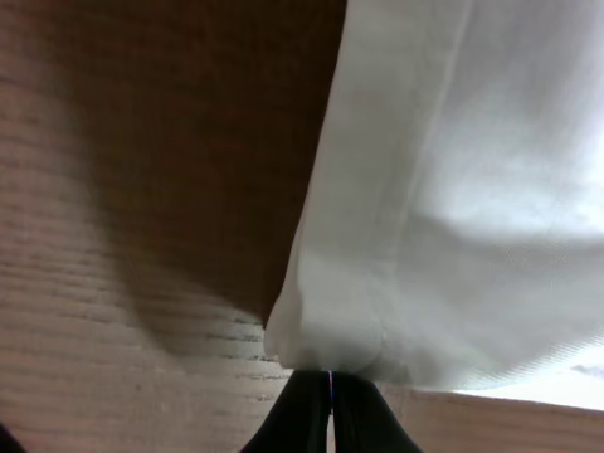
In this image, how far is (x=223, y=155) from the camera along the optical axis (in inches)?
2.99

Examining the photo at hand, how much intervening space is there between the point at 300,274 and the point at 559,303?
6.3 cm

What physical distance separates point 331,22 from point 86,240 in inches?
2.41

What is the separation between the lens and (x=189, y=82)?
0.070m

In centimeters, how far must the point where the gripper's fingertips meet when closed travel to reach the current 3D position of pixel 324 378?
1.7

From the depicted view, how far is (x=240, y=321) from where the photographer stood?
3.69 inches

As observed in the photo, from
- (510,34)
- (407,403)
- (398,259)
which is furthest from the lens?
(407,403)

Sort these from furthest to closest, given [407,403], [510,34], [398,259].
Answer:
[407,403]
[398,259]
[510,34]

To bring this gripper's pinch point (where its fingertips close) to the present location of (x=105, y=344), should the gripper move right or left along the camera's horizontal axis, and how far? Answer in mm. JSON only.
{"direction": "left", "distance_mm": 50}

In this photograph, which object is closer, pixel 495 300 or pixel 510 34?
pixel 510 34

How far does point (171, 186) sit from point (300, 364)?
0.043 meters

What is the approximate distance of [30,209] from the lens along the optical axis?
79 mm

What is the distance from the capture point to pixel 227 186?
0.079 meters

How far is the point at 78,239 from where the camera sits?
82mm

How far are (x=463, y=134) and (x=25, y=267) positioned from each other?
8.9cm

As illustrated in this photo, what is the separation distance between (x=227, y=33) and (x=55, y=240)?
51mm

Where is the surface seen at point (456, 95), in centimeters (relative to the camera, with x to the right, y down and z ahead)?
(2.7, -2.3, 7.0)

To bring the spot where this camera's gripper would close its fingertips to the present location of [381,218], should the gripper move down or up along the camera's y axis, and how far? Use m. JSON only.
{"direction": "up", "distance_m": 0.035}

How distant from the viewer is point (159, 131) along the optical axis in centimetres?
7.3

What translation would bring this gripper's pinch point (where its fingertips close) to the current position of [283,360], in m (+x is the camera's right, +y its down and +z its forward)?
(-0.010, -0.003, 0.000)

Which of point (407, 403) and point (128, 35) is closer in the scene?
point (128, 35)

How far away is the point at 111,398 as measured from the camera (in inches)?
4.03

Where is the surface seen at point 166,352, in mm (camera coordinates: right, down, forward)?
(-31, 29, 97)

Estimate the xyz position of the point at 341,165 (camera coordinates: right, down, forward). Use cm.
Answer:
(0.8, -1.1, 7.6)

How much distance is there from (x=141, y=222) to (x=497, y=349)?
8.8 centimetres

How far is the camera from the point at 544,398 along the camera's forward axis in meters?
0.114
